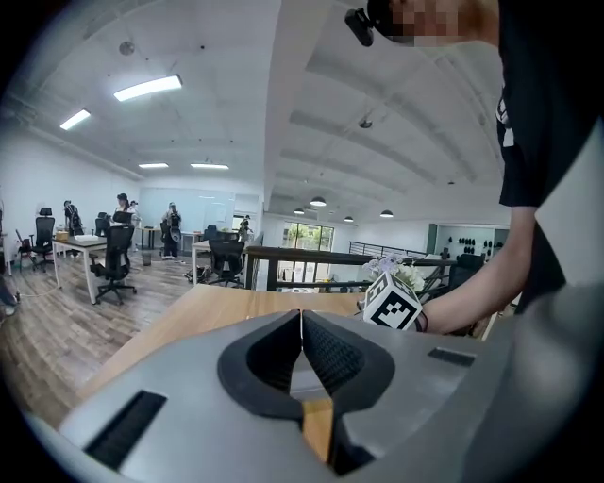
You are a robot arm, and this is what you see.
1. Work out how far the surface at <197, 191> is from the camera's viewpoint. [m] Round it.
4.47 m
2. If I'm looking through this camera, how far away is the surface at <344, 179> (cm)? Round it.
537 cm
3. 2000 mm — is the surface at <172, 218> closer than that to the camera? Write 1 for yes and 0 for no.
0
